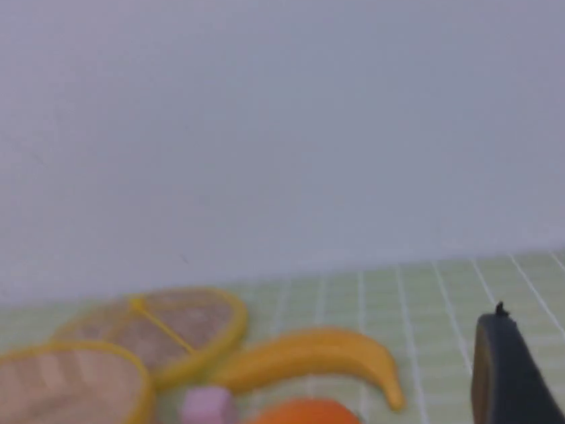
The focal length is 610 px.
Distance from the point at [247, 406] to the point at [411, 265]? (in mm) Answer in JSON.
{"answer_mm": 312}

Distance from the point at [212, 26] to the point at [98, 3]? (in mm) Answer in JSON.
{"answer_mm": 128}

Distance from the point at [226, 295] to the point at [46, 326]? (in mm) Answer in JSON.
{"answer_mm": 227}

